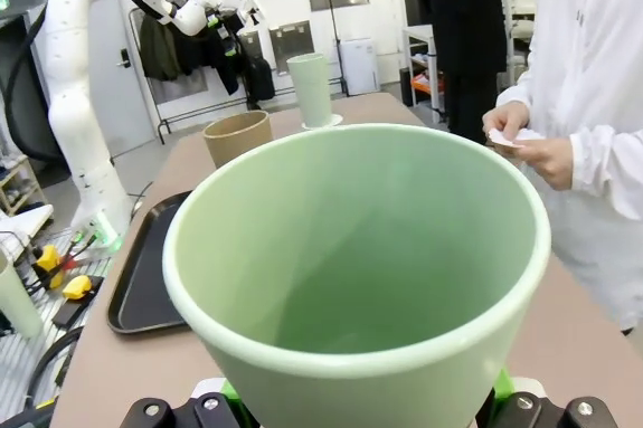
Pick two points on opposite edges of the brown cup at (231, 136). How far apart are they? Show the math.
Physical span ≈ 8.3 cm
Opposite edges: (207, 149), (269, 118)
Span in pixels = √((269 − 207)² + (149 − 118)²) = 69 px
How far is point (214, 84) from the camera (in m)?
3.870
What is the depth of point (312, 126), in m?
0.892
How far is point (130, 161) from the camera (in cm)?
360.2
